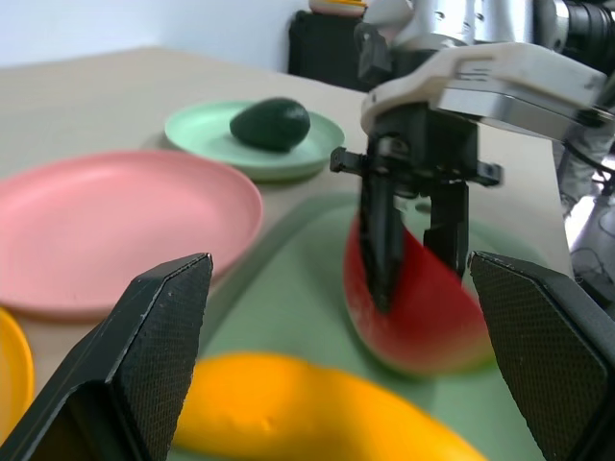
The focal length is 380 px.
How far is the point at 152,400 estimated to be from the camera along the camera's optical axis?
0.215ft

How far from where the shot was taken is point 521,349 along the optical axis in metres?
0.077

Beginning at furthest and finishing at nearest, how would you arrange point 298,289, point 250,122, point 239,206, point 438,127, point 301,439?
point 250,122 → point 239,206 → point 298,289 → point 438,127 → point 301,439

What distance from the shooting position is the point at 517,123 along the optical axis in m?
0.141

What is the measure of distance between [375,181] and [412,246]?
42mm

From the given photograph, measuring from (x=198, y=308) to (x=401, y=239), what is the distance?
0.413 feet

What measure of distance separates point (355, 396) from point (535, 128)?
12.5cm

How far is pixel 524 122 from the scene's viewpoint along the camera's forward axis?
14.1 cm

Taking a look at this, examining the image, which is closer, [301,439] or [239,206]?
[301,439]

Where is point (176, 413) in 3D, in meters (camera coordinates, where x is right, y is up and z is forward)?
(-0.026, -0.036, 0.075)

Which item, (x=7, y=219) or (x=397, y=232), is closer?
(x=397, y=232)

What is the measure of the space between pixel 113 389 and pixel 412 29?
21.9 cm

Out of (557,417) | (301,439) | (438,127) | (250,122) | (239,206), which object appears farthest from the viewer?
(250,122)

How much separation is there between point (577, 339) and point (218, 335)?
176 millimetres

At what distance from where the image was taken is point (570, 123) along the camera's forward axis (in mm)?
144

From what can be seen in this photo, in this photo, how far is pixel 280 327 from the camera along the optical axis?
21.5 centimetres

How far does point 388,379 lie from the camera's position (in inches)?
7.49

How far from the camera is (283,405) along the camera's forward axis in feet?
0.472

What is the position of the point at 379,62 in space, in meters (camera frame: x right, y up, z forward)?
(0.041, 0.098, 0.216)

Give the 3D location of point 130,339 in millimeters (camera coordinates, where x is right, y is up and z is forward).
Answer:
(-29, -17, 61)

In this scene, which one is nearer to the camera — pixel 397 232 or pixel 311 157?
pixel 397 232

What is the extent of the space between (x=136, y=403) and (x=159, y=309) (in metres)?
0.016

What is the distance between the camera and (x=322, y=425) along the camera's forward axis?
13.9 cm
